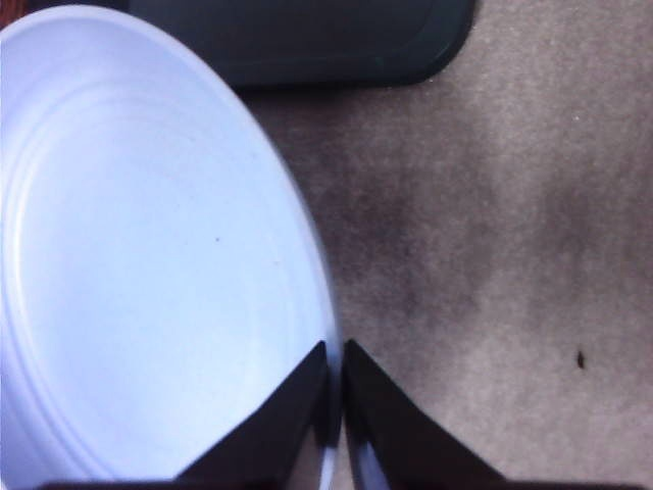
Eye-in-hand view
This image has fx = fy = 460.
does the plate seen at (173,235) sit further than 9.9 centimeters away from the lens
Return a boolean. Answer: true
does point (536,419) sit further than 10 centimeters away from the lens
Return a boolean. Answer: true
does point (554,295) sit further than 30 centimeters away from the lens
Return a boolean. Answer: false
does point (323,87) sit further than 8 centimeters away from the lens
Return a boolean. Answer: true
does point (47,229) sit further than 10 centimeters away from the lens
Return a boolean. Answer: true
does point (401,292) sit further than 40 centimeters away from the lens
Return a boolean. Answer: false
In three-dimensional space, how far apart are point (422,41) and the plate seen at (173,235) in cm? Round it. Answer in a sentence. Answer: As the crow flies, point (422,41) to the plate seen at (173,235) is 11 centimeters.
Can you tell how far point (39,266) is from the camera in cm? Round it. Answer in a sentence. Answer: Point (39,266) appears at a camera distance of 18 centimeters.
